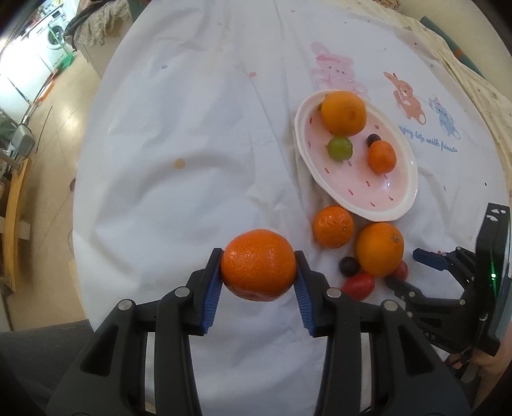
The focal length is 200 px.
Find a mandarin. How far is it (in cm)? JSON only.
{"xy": [258, 269], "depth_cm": 9.0}
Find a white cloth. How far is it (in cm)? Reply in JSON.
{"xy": [179, 128], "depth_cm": 18.7}
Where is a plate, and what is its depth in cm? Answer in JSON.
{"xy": [406, 192], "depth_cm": 21.1}
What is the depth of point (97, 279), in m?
0.138
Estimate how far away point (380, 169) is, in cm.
21.7
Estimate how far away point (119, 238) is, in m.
0.155
